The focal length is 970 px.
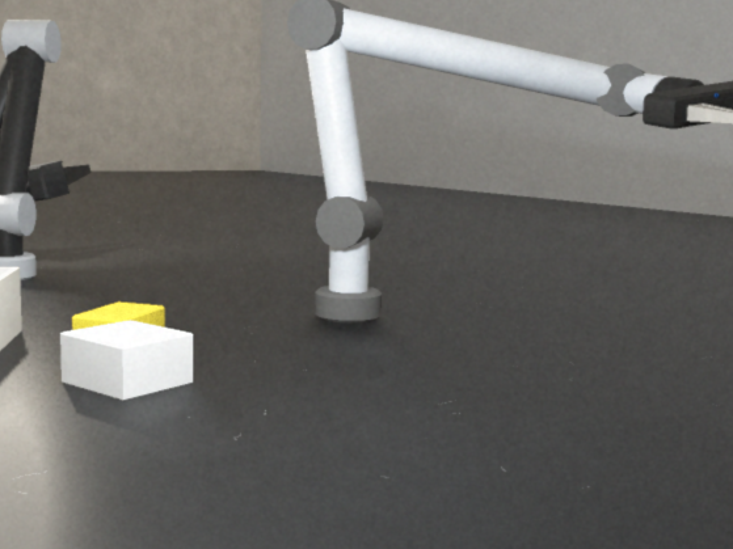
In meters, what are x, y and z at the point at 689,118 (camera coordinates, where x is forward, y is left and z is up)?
(1.073, -0.350, 0.169)

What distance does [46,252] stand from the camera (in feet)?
5.743

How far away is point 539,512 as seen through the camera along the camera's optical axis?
60.9cm

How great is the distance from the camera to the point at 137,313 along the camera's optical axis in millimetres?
996

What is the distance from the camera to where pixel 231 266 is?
1.633 m

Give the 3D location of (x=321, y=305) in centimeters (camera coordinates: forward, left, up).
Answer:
(119.3, 5.5, -3.9)

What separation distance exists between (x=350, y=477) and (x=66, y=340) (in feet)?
1.116

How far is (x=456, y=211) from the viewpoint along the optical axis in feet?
9.402

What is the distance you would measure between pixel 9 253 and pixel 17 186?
0.101 m

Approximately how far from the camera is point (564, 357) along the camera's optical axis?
1039 mm

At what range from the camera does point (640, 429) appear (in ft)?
2.597

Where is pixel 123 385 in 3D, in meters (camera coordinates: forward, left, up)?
(0.822, 0.208, -0.095)

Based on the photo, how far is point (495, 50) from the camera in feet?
3.915

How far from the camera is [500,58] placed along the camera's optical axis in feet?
3.914
